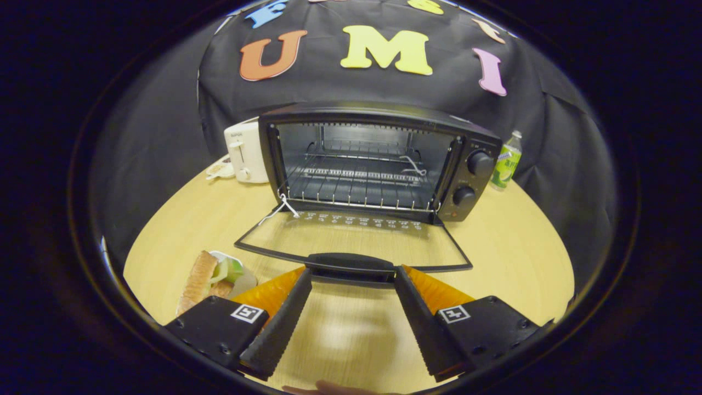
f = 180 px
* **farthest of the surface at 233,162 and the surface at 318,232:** surface at 233,162
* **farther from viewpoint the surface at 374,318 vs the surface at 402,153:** surface at 402,153
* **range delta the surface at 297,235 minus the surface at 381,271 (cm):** 14
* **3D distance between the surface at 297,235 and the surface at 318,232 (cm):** 4
